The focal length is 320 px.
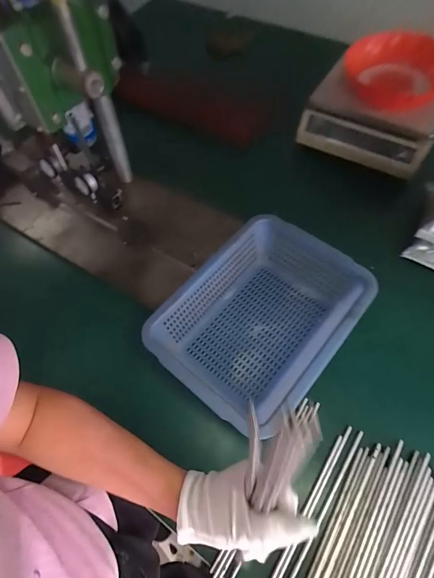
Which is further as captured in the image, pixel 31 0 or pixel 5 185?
pixel 5 185

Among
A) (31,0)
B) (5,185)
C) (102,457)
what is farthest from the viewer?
(5,185)

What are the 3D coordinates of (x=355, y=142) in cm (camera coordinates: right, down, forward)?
(27.7, -29.4, 64.1)

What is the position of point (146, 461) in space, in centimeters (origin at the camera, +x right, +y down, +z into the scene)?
(-6.7, 16.3, 29.7)

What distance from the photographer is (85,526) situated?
0.318 m

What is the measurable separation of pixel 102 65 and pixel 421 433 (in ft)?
2.714

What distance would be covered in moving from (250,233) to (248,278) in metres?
0.087

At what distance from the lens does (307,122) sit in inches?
26.02

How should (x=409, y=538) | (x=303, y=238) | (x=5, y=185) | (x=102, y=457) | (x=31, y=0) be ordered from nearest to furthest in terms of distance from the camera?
(x=102, y=457) < (x=31, y=0) < (x=409, y=538) < (x=303, y=238) < (x=5, y=185)

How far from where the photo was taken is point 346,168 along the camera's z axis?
0.699 metres

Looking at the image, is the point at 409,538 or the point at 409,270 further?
the point at 409,270

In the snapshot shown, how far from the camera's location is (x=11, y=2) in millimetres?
363

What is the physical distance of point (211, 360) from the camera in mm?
523

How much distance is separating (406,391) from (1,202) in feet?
2.909

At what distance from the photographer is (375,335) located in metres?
0.619

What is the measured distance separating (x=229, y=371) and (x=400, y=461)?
0.265 meters

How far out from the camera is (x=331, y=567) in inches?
15.01

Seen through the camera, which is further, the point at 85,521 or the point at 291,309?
the point at 291,309

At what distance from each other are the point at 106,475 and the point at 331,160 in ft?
2.314

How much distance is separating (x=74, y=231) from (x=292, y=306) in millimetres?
431

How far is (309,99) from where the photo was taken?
62.7 centimetres

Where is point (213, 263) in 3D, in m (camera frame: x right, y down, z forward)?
(-0.005, -0.040, 0.491)

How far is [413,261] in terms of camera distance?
1.880ft
